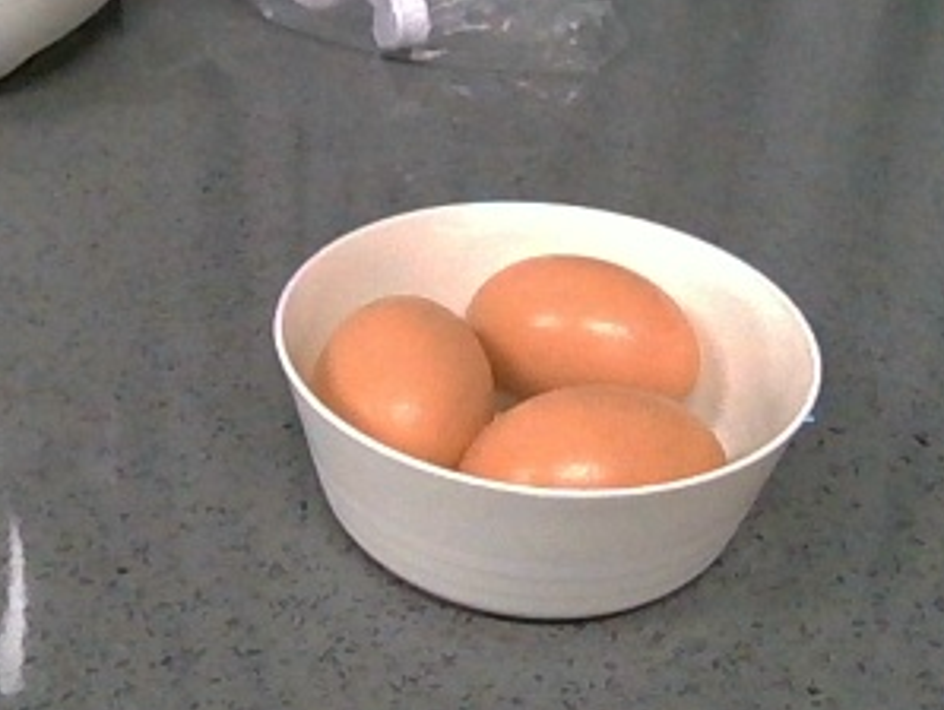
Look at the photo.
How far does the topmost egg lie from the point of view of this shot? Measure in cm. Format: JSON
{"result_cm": 29.3}
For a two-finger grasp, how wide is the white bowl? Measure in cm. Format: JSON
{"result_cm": 10.2}
